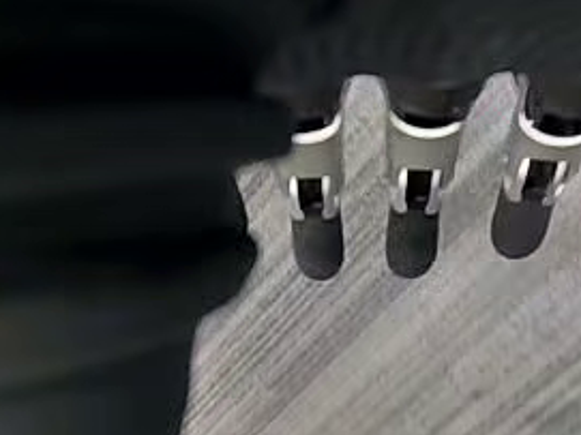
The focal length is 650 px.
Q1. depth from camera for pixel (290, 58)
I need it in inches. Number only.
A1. 2.6

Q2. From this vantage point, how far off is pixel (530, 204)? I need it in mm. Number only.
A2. 161

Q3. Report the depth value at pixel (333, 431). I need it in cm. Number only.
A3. 58.2

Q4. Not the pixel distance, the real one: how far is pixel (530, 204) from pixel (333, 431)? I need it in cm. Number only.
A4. 46.7

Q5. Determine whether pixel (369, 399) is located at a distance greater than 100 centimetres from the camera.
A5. No.

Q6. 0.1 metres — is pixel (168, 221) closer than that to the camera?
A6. Yes.

